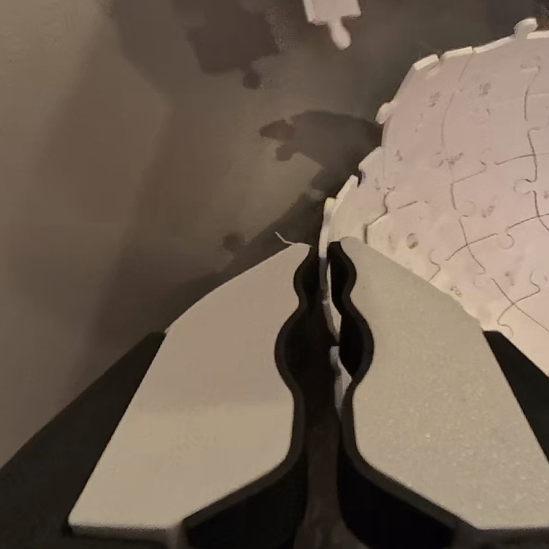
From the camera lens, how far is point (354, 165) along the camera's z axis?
17.1 centimetres

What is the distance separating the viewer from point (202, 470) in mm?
70

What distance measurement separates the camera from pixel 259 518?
0.069 meters

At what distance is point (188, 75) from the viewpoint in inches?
5.55

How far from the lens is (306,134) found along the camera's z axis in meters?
0.161

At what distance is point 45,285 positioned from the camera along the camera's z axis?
0.121 meters
